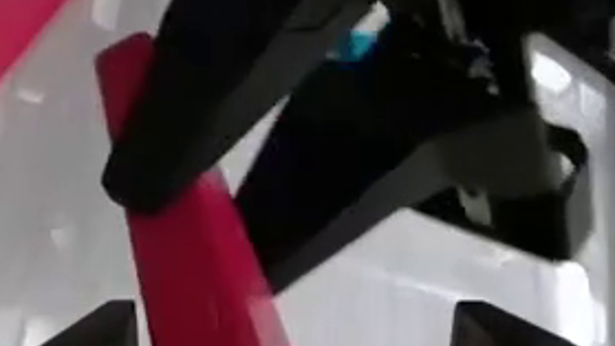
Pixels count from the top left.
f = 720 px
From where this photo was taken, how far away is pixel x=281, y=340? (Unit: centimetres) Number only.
10.5
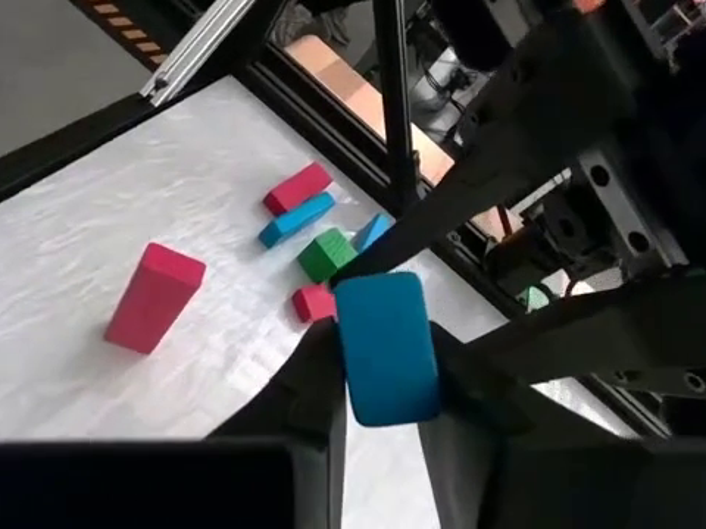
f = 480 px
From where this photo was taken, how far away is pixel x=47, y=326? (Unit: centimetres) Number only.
25.9
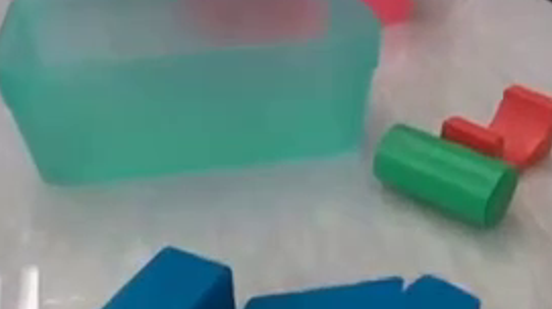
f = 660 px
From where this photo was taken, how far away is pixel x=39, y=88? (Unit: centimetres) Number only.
30.5
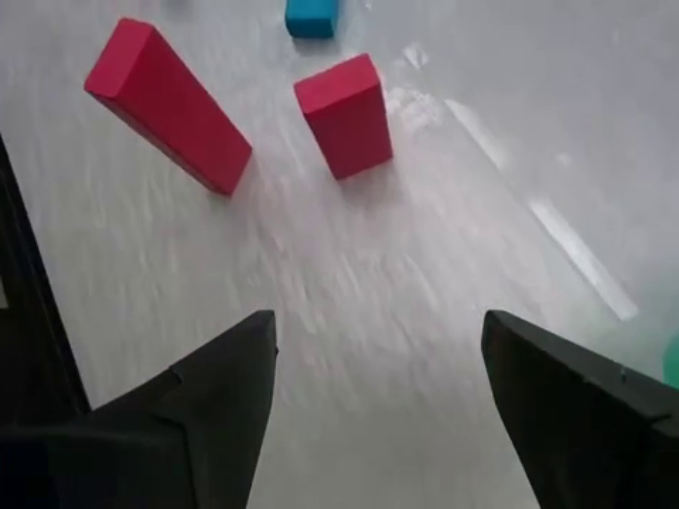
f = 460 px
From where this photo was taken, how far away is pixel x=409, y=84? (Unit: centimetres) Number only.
23.2
